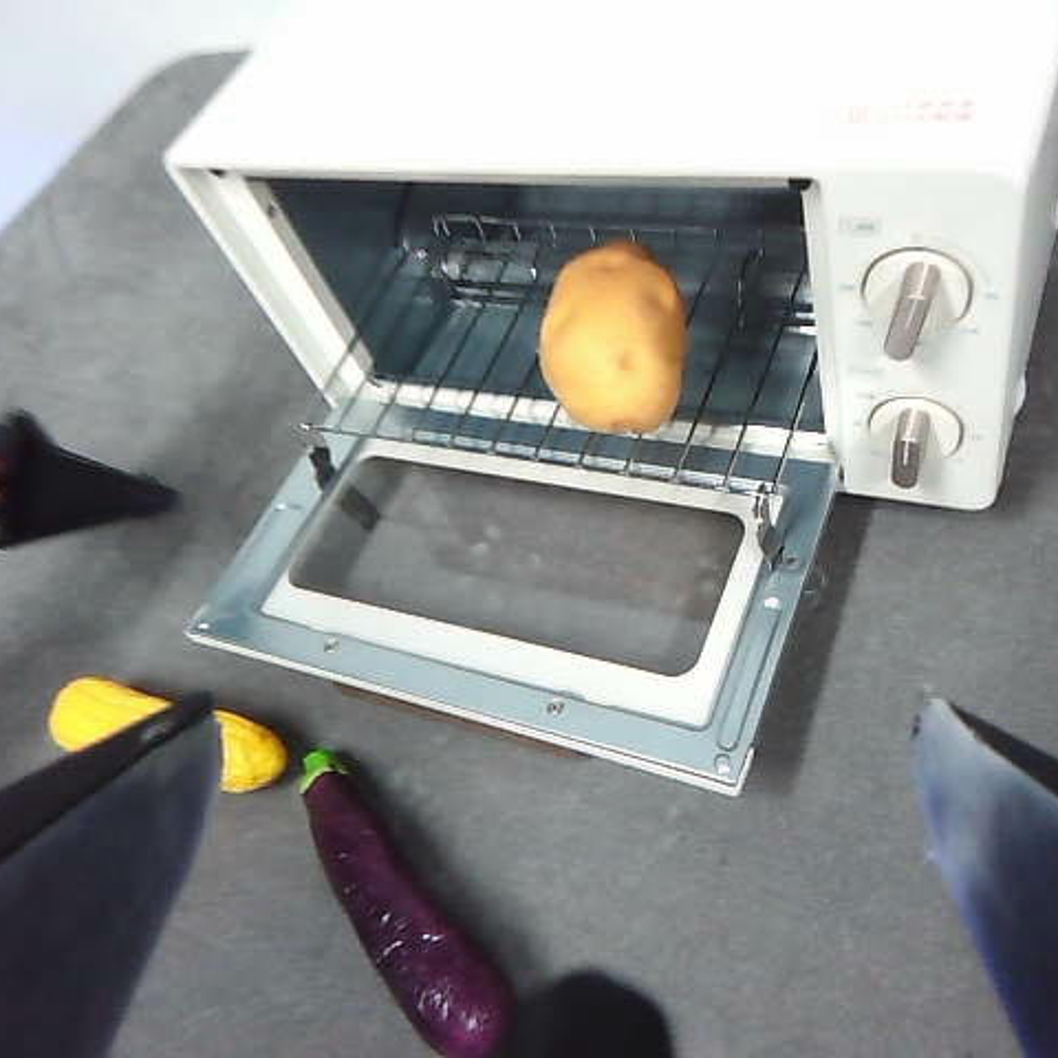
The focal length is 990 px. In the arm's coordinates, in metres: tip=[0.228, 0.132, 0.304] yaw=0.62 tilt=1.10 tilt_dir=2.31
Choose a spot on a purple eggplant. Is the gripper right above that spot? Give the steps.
Purple eggplant: at (452, 992)
Where the gripper would land: below the picture
Gap right in the picture: about -0.099 m
Gap up in the picture: about 0.041 m
Picture right, in the arm's axes = (cos(yaw), sin(yaw)) = (cos(0.62), sin(0.62)) = (0.814, 0.581)
Picture up, in the arm's axes = (-sin(yaw), cos(yaw)) = (-0.581, 0.814)
Move = gap right * picture right + gap up * picture up = -0.099 * (0.814, 0.581) + 0.041 * (-0.581, 0.814) = (-0.104, -0.024) m
Goal = tip + move = (0.228, 0.132) + (-0.104, -0.024) = (0.124, 0.108) m
Distance to move = sqrt((-0.104)^2 + (-0.024)^2) = 0.107 m
Lined up (within 0.02 m)? 0.107 >= 0.02, so no
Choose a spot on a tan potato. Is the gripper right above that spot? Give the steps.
Tan potato: at (613, 318)
Where the gripper would land: below the picture
Gap right in the picture: about -0.013 m
Gap up in the picture: about 0.262 m
Picture right, in the arm's axes = (cos(yaw), sin(yaw)) = (cos(0.62), sin(0.62)) = (0.814, 0.581)
Picture up, in the arm's axes = (-sin(yaw), cos(yaw)) = (-0.581, 0.814)
Move = gap right * picture right + gap up * picture up = -0.013 * (0.814, 0.581) + 0.262 * (-0.581, 0.814) = (-0.163, 0.206) m
Goal = tip + move = (0.228, 0.132) + (-0.163, 0.206) = (0.065, 0.338) m
Distance to move = sqrt((-0.163)^2 + 0.206^2) = 0.263 m
Lined up (within 0.02 m)? 0.263 >= 0.02, so no
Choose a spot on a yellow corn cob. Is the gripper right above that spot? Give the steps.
Yellow corn cob: at (95, 706)
Where the gripper would land: below the picture
Gap right in the picture: about -0.297 m
Gap up in the picture: about 0.185 m
Picture right, in the arm's axes = (cos(yaw), sin(yaw)) = (cos(0.62), sin(0.62)) = (0.814, 0.581)
Picture up, in the arm's axes = (-sin(yaw), cos(yaw)) = (-0.581, 0.814)
Move = gap right * picture right + gap up * picture up = -0.297 * (0.814, 0.581) + 0.185 * (-0.581, 0.814) = (-0.349, -0.022) m
Goal = tip + move = (0.228, 0.132) + (-0.349, -0.022) = (-0.121, 0.110) m
Distance to move = sqrt((-0.349)^2 + (-0.022)^2) = 0.350 m
Lined up (within 0.02 m)? 0.350 >= 0.02, so no
